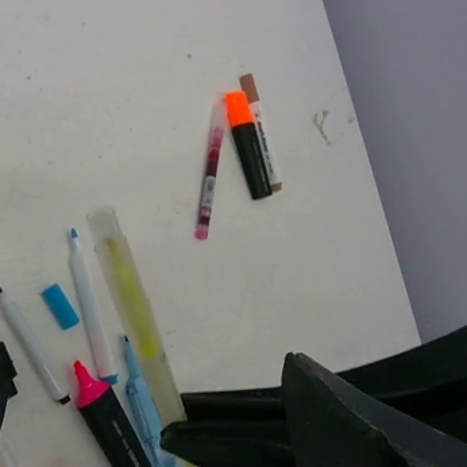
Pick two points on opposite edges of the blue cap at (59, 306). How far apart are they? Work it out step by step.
Real span ≈ 3.2 cm
Endpoints: (47, 286), (71, 326)
Span in the image = √((71 − 47)² + (326 − 286)²) = 47 px
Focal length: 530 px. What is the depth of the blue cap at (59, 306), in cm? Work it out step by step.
Depth = focal length × real span ÷ span in the image = 530 × 3.2 ÷ 47 = 36.1 cm
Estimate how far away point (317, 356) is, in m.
0.532
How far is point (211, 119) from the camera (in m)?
0.494
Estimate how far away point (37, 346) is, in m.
0.337
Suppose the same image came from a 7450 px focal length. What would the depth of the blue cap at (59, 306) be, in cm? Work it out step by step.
Depth = focal length × real span ÷ span in the image = 7450 × 3.2 ÷ 47 = 507.2 cm
